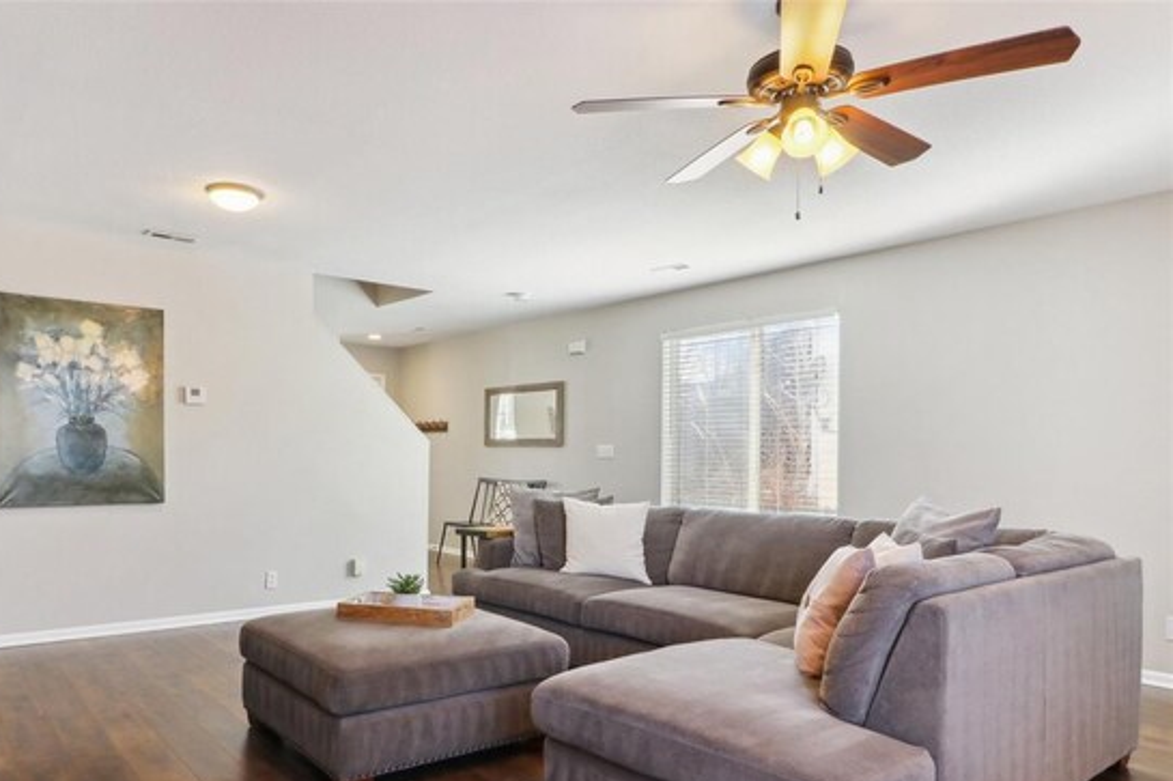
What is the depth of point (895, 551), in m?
2.389
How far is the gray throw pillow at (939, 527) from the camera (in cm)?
263.1
